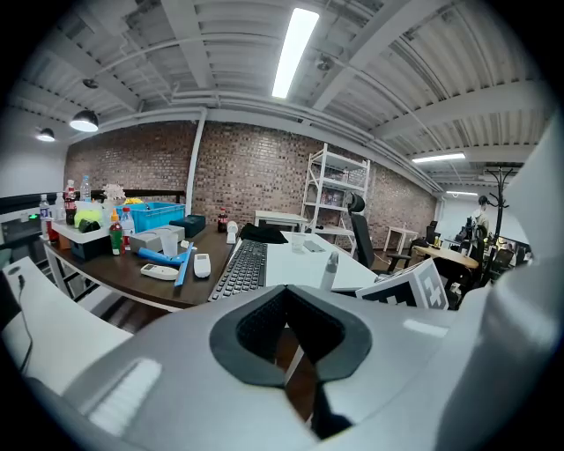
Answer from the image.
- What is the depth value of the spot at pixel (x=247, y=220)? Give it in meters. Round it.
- about 2.4 metres
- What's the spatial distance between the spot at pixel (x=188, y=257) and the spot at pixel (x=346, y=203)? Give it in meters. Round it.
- about 3.1 metres
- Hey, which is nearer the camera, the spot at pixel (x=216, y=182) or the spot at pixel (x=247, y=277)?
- the spot at pixel (x=247, y=277)
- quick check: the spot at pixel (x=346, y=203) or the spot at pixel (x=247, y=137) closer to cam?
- the spot at pixel (x=247, y=137)
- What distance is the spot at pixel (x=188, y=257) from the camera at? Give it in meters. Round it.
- about 0.4 metres
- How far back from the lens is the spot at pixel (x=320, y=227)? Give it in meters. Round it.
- about 2.2 metres
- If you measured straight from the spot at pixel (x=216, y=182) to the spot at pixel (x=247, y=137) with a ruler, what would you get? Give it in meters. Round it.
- about 1.0 metres
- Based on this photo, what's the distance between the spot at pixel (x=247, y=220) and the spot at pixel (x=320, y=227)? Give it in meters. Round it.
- about 1.3 metres
